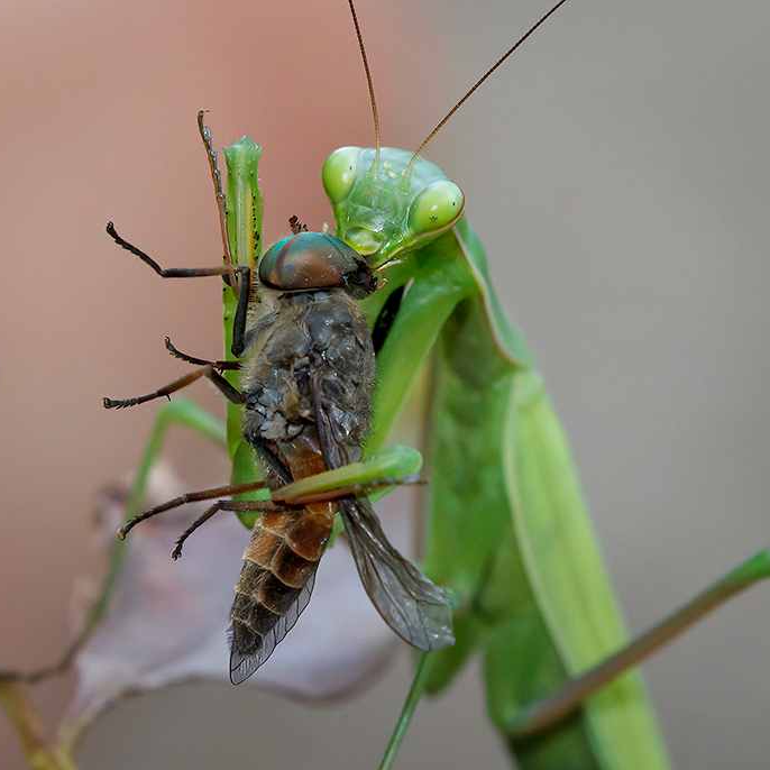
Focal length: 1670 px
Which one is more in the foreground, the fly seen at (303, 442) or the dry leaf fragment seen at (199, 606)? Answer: the fly
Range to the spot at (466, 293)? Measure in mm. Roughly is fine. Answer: 99 millimeters
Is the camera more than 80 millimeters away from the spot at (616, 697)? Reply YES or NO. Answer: YES
